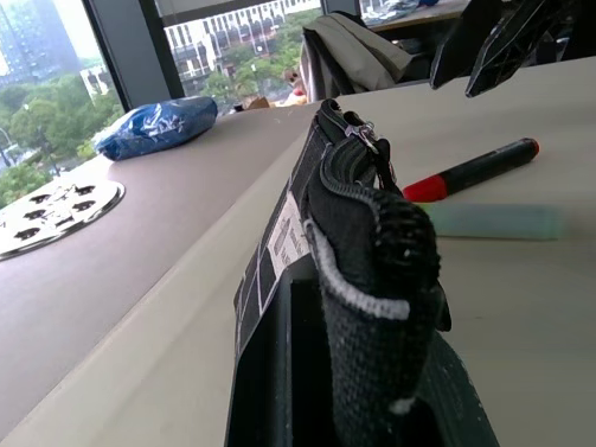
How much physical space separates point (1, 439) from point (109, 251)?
18.5cm

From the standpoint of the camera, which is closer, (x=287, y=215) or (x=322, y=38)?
(x=287, y=215)

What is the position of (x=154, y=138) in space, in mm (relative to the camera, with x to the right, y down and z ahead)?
(-198, -117, 647)

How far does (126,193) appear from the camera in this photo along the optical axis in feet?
1.658

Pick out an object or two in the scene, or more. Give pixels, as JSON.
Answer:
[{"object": "pouch", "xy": [370, 260]}]

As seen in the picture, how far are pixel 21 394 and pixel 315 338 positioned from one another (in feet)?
0.770

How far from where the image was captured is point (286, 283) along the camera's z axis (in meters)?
0.075

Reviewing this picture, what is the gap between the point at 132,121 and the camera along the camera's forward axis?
668mm

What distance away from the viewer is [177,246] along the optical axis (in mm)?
358

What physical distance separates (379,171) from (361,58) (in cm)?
82.3

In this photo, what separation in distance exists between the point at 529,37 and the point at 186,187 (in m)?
0.323

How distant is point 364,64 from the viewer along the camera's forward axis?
85.8cm

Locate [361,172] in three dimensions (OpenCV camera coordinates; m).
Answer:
(0.012, -0.009, 0.088)

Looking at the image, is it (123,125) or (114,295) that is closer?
(114,295)

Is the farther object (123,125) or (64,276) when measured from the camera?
(123,125)

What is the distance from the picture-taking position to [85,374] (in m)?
0.239

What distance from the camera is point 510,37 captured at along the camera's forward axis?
30.2 centimetres

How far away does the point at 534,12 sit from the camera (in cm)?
29.4
